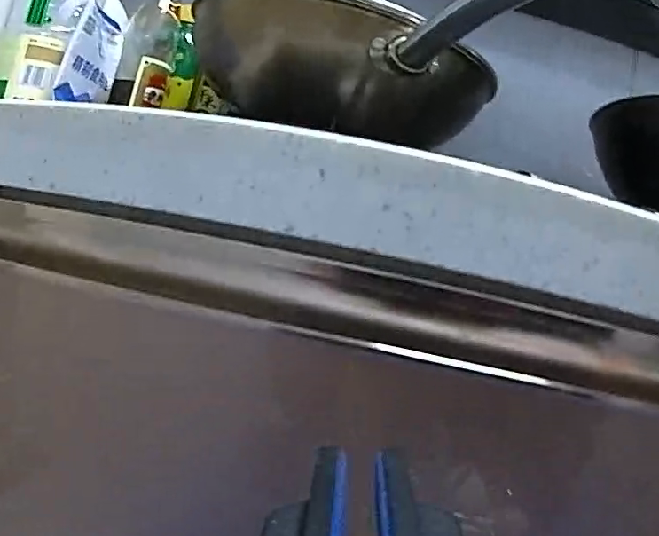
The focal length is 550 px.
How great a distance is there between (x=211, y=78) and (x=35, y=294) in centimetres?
33.7

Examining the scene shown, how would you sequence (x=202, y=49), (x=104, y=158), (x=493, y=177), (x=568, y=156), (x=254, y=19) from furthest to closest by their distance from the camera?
(x=568, y=156) → (x=202, y=49) → (x=254, y=19) → (x=104, y=158) → (x=493, y=177)

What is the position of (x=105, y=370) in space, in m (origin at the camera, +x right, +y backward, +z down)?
(-0.105, -0.236, 0.046)

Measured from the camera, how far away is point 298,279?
0.22 meters

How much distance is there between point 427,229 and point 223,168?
0.282 ft

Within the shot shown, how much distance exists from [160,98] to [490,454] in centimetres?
54.5

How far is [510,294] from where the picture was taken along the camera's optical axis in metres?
0.21

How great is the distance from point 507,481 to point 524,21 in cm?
75.0

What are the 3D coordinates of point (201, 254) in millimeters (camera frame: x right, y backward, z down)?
(-54, -227, -6)

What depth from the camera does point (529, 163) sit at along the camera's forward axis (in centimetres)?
75.9

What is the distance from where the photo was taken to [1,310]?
0.24 meters

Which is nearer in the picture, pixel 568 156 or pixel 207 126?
pixel 207 126

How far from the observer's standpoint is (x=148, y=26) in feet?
1.88

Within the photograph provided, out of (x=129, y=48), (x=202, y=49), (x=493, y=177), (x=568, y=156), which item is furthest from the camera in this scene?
(x=568, y=156)

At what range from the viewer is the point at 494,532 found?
0.715 feet

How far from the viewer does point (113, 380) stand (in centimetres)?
23.6

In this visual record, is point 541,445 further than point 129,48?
No

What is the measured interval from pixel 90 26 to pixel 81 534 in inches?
17.47

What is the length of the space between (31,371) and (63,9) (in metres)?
0.39

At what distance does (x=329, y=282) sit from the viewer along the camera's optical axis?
221 mm

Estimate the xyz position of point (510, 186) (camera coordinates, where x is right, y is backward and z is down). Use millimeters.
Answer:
(71, -205, -33)

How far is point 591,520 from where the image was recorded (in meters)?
0.21

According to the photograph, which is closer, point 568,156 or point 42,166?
point 42,166
